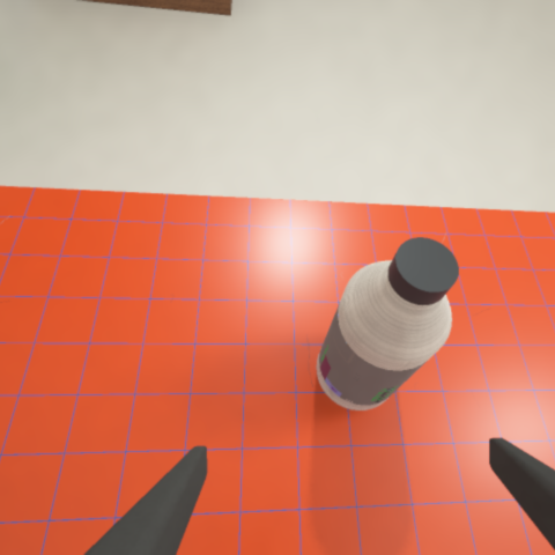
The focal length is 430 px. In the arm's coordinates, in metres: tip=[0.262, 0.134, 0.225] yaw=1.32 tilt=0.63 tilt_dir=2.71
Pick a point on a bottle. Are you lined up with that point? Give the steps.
Bottle: at (387, 324)
Where the gripper would land if lowered vertically: (286, 503)
Error right in the picture ≈ 0.042 m
Error up in the picture ≈ 0.072 m
Picture right, in the arm's axes = (cos(yaw), sin(yaw)) = (cos(1.32), sin(1.32)) = (0.248, 0.969)
Picture up, in the arm's axes = (-sin(yaw), cos(yaw)) = (-0.969, 0.248)
Move = error right × picture right + error up × picture up = 0.042 × (0.248, 0.969) + 0.072 × (-0.969, 0.248) = (-0.059, 0.059) m
Target = tip + move = (0.262, 0.134) + (-0.059, 0.059) = (0.203, 0.193) m
Distance to move = √((-0.059)² + 0.059²) = 0.083 m
Lined up (within 0.02 m)? 0.083 ≥ 0.02, so no
